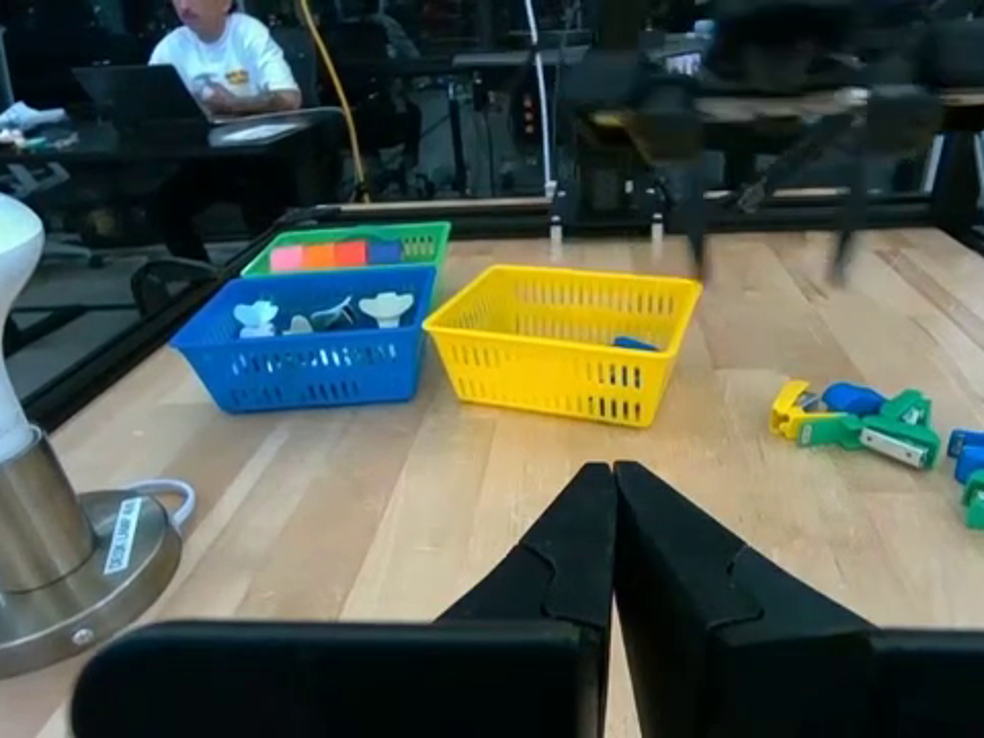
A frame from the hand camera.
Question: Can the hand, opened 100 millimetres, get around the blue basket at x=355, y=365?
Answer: No

